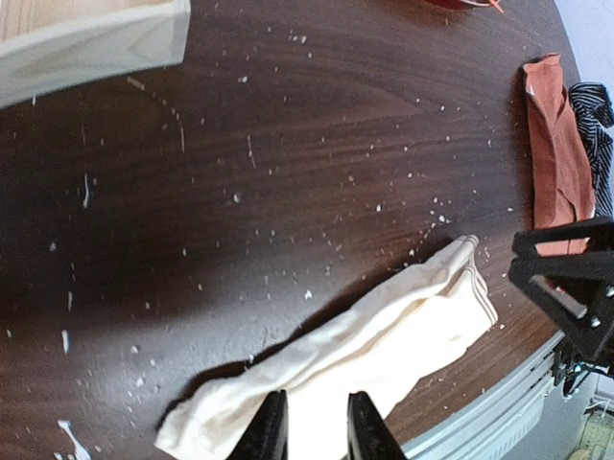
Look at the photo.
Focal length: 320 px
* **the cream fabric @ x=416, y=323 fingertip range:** 117 millimeters
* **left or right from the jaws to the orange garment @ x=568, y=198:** Right
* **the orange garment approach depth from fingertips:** 269 millimeters
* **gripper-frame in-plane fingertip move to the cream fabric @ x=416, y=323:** 61 millimeters to the right, then 42 millimeters down
